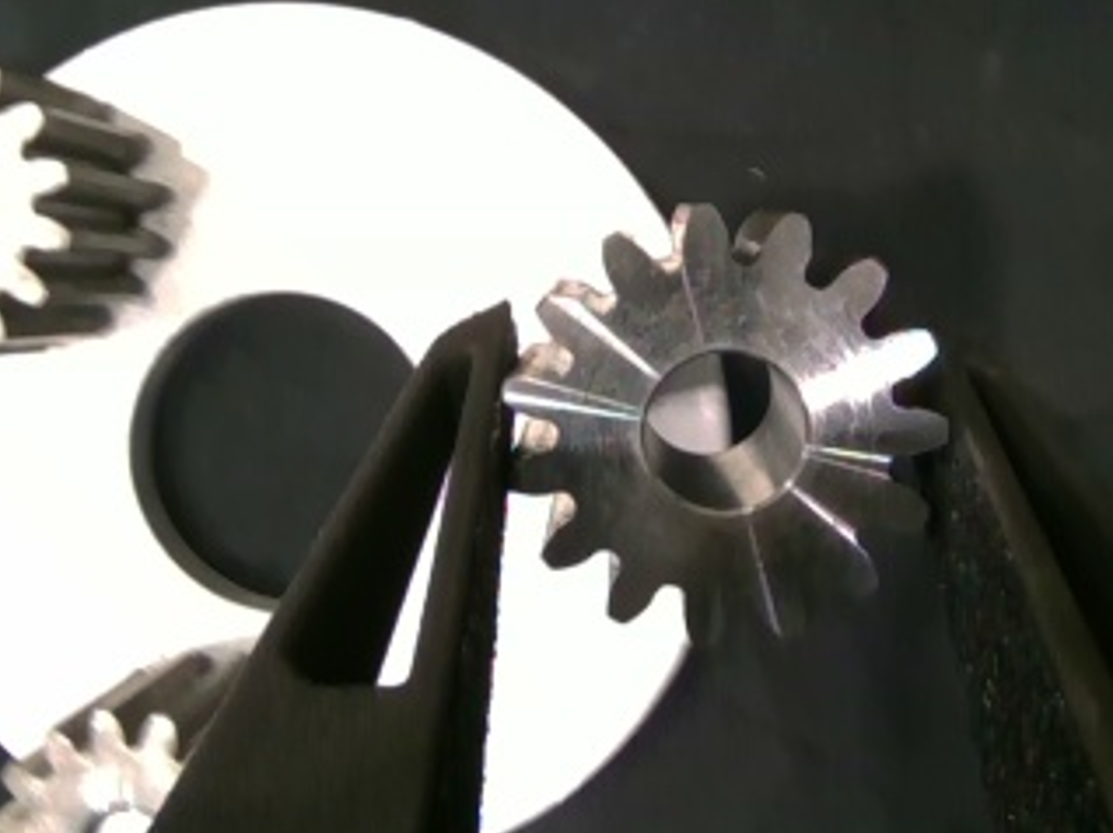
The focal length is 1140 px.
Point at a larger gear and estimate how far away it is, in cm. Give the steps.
Pixel: (691, 491)
Edges: (703, 209), (748, 605)
Size in pixels = √((748 − 703)² + (605 − 209)²) = 399 px
Physical size ≈ 3.7 cm
Depth = focal length × physical size / size in pixels = 1140 × 3.7 / 399 = 10.6 cm
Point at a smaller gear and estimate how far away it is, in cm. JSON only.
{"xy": [92, 789], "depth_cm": 15.5}
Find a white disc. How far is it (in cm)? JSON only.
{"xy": [411, 190], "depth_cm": 17.5}
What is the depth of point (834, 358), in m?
0.106
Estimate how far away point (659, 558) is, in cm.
10.7
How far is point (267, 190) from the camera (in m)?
0.176
